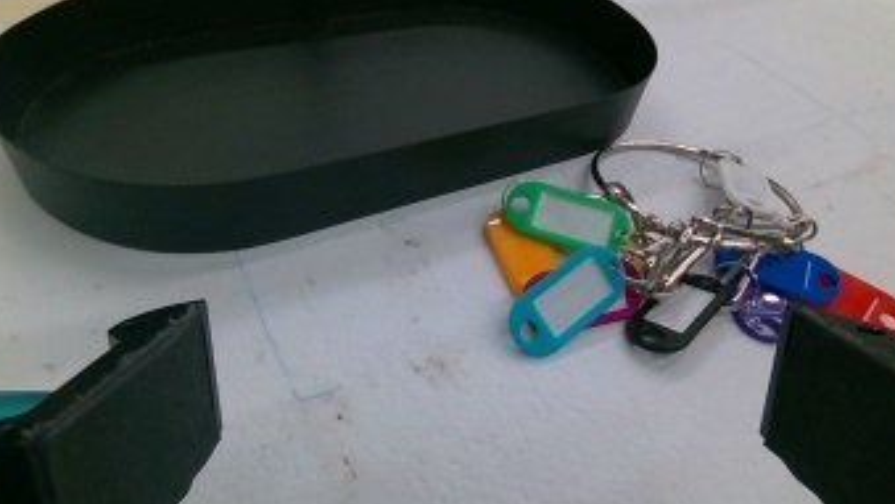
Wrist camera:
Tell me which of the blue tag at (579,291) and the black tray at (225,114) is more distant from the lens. The black tray is the more distant one.
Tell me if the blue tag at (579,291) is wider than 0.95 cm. Yes.
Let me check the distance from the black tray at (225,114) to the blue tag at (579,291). approx 17.1 cm
